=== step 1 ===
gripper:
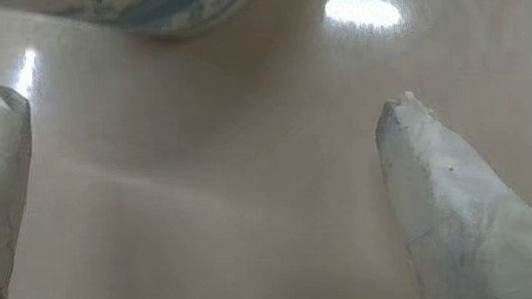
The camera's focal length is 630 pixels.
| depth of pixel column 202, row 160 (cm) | 16.8 |
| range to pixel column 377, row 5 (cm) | 16.3 |
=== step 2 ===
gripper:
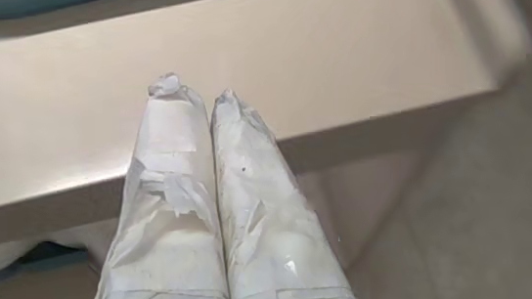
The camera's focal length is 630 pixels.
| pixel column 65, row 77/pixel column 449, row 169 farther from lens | pixel column 449, row 169 |
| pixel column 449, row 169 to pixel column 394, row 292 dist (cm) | 27.5 |
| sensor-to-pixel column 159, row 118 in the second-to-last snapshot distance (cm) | 17.1 |
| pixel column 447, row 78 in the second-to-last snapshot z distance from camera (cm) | 16.0 |
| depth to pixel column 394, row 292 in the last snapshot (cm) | 126.1 |
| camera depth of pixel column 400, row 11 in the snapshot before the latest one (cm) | 16.2 |
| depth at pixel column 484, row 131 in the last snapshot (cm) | 138.5 |
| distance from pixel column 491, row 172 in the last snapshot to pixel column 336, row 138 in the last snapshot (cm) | 104.2 |
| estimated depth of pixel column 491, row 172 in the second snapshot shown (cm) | 136.5 |
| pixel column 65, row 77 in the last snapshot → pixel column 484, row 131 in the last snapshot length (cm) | 113.9 |
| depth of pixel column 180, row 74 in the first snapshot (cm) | 17.0 |
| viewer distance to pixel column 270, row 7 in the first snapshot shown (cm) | 16.7 |
